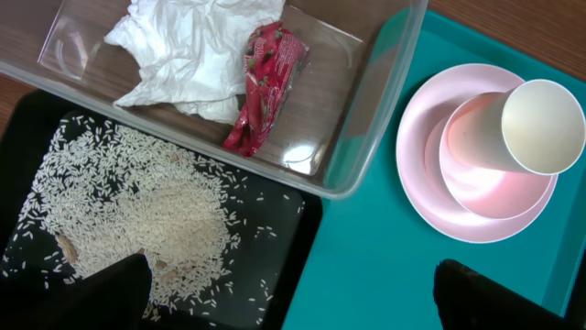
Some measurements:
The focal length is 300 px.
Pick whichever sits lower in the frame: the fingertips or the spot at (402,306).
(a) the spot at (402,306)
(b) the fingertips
(a)
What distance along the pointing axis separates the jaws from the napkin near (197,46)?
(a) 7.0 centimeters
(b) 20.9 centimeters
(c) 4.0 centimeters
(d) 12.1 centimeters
(b)
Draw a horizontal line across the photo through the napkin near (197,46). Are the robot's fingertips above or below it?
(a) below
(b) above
(a)
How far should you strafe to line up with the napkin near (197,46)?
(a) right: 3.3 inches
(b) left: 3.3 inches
(b)
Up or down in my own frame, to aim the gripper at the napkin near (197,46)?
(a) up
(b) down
(a)
